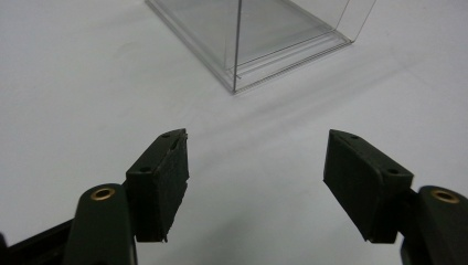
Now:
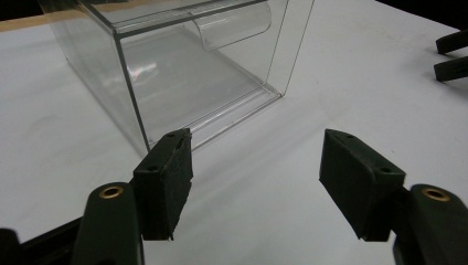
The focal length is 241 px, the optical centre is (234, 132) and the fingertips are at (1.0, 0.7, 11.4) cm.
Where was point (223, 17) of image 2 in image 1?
out of view
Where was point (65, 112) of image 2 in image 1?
[146, 39]
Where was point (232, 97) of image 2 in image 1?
[298, 40]
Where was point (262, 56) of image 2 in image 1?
[334, 5]
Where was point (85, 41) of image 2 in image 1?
out of view
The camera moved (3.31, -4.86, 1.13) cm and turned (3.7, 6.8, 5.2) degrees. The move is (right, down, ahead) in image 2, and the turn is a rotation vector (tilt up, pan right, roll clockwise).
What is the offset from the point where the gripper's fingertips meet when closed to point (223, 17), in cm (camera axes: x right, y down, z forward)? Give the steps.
In image 1: out of view, so can't triangulate
Estimated depth ≈ 13.8 cm
Right of the camera = (x - centre x) × depth / focal length = (223 - 234) × 13.8 / 241 = -0.6 cm
Down from the camera = (y - centre y) × depth / focal length = (17 - 132) × 13.8 / 241 = -6.6 cm
Offset = (right, down, depth) - fingertips = (-0.6, -6.6, 13.8) - (1.0, 0.7, 11.4) = (-1.6, -7.3, 2.4) cm
Would the fingertips close on that exact spot? no
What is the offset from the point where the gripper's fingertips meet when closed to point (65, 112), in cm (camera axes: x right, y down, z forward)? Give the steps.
In image 1: (146, 39)
Lens distortion: small
With the camera's turn undone = (146, 39) rotated by (-3.7, -6.8, -5.2) degrees = (107, 62)
Parallax in y = 62 - 112 = -50 px
Pixels from centre = 62 - 132 = -70 px
Depth = (focal length × move down - pixels from centre × move ahead) / parallax = (241 × (-4.86) - (-70) × 1.13) / (-50) = (-1171.26 - (-79.1)) / (-50) = -1092.16 / (-50) = 21.8 cm
Right of the camera ≈ -15.5 cm
Down from the camera ≈ -1.9 cm
Offset = (right, down, depth) - fingertips = (-15.5, -1.9, 21.8) - (1.0, 0.7, 11.4) = (-16.5, -2.6, 10.4) cm
Would the fingertips close on that exact spot? no
